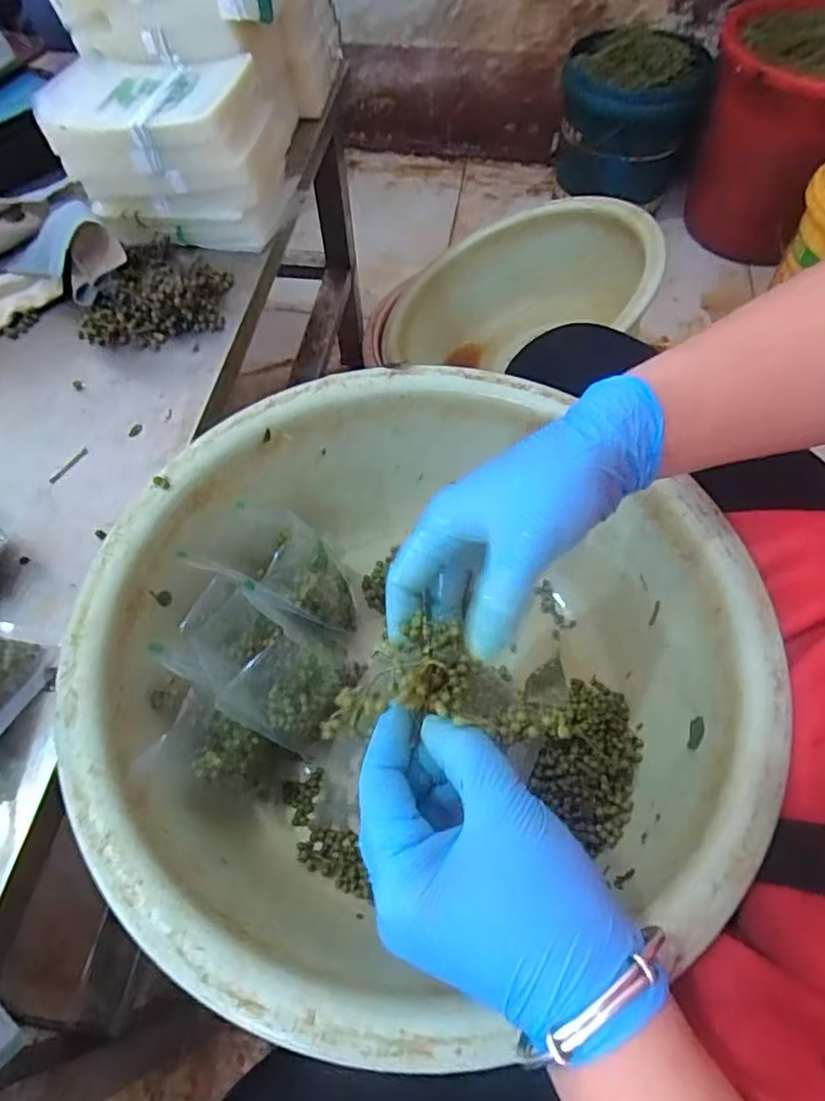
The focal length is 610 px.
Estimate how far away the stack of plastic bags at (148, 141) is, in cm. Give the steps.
Edges: (33, 113), (296, 113)
Real span ≈ 22.5 cm
Span in pixels = 296 − 33 = 263 px
Depth = focal length × real span / span in pixels = 610 × 22.5 / 263 = 52.2 cm
